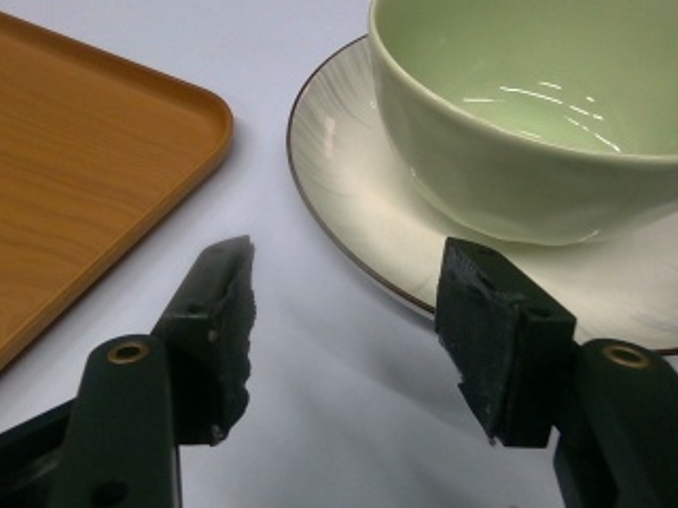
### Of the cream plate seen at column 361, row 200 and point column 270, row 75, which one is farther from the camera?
point column 270, row 75

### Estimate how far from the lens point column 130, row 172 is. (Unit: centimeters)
20.5 cm

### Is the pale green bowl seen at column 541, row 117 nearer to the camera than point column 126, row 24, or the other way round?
the pale green bowl seen at column 541, row 117

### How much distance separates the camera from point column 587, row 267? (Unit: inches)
6.8 in

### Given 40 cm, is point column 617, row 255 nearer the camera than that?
yes

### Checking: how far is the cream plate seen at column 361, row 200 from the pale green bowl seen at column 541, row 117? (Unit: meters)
0.096 m

